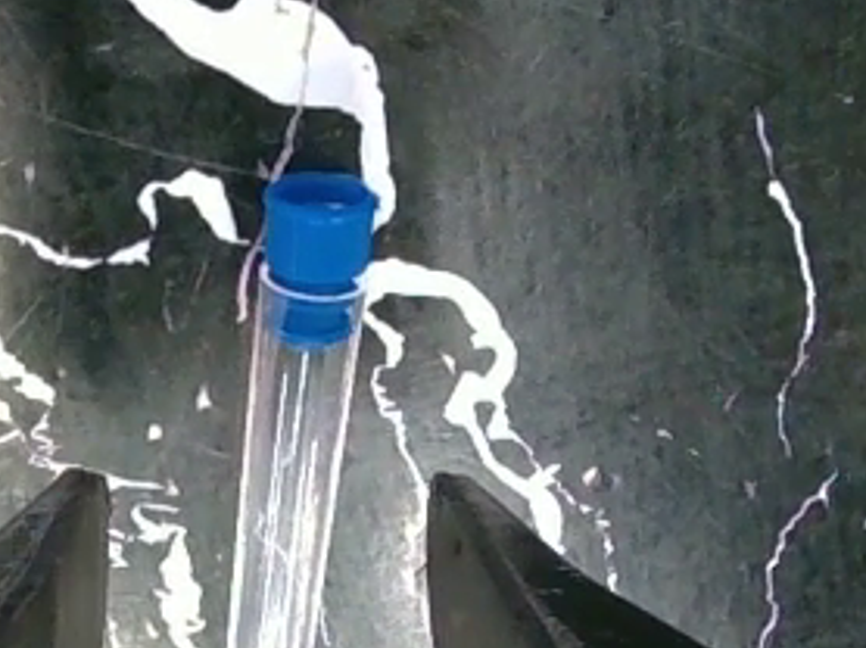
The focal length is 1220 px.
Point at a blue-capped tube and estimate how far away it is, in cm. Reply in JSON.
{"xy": [319, 210], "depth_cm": 13.7}
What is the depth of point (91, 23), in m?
0.136
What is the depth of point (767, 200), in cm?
15.6
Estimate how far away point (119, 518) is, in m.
0.170
